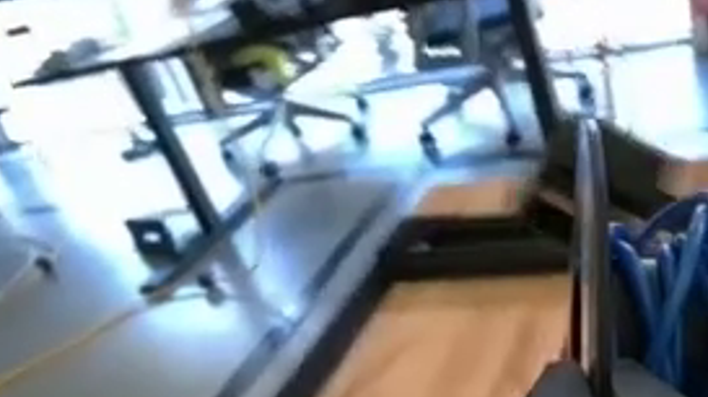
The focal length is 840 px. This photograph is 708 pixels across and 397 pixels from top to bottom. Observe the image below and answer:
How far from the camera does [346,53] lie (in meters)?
3.844

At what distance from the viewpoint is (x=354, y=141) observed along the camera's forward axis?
151.24 inches

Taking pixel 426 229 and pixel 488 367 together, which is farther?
pixel 426 229

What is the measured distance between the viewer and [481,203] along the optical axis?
2.750ft

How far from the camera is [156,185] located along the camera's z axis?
4.091 meters

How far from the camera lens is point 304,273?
290.6 centimetres

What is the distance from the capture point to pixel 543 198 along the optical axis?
242mm

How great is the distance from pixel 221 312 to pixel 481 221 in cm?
214.3

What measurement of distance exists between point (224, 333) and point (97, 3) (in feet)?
3.519

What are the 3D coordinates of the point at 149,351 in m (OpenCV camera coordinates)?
(-0.631, 0.487, 2.756)

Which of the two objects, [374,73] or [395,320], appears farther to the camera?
[374,73]

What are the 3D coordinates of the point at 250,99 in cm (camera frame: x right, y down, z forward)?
(-43.5, -42.7, 386.7)

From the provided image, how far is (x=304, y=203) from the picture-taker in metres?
3.454

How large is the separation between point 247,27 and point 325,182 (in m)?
1.240

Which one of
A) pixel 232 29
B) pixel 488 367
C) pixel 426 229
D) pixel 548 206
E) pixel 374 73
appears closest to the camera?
pixel 548 206

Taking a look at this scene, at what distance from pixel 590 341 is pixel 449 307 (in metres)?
0.616

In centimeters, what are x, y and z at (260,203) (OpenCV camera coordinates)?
(-36.8, 2.7, 359.1)

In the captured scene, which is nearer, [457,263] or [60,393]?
[457,263]

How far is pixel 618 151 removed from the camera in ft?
0.731

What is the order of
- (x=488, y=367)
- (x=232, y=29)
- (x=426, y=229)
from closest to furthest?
1. (x=488, y=367)
2. (x=426, y=229)
3. (x=232, y=29)

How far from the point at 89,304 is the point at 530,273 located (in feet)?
9.040

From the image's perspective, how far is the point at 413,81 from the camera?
3.763 meters

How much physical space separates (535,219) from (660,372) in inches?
5.94
